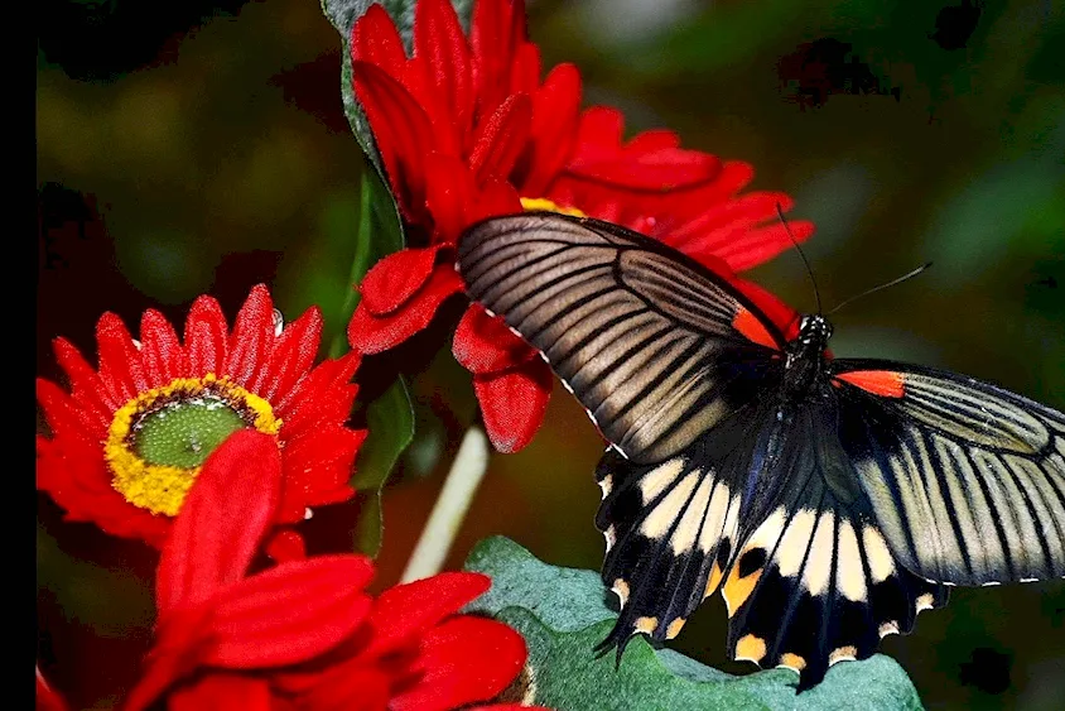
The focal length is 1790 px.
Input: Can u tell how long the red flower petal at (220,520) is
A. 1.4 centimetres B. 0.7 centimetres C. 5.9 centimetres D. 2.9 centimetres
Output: D.
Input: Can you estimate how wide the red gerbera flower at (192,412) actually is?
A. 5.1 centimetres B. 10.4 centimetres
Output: A.
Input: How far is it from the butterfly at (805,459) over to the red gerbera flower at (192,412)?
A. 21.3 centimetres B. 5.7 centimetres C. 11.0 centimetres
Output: C.
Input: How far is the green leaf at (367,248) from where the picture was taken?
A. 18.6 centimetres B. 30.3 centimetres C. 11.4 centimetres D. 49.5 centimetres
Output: B.
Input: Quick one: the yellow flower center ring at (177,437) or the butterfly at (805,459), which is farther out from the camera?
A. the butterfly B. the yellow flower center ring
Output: A.
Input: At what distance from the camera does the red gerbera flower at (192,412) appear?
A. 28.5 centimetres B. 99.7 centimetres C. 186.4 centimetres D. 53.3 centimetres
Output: A.
